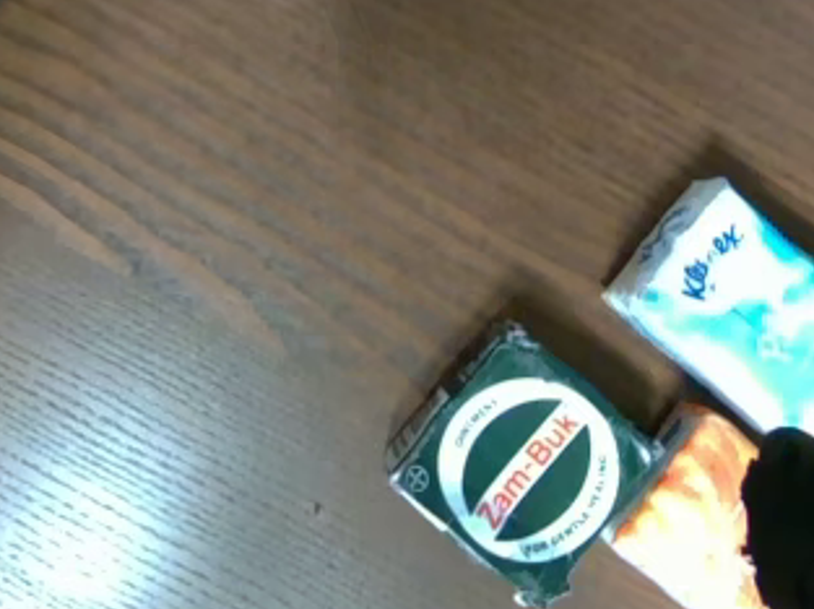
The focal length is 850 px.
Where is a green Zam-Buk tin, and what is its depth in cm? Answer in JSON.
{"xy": [518, 456], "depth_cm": 26.1}
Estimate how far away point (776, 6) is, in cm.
29.2
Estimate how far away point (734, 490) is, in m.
0.258
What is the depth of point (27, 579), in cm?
28.2
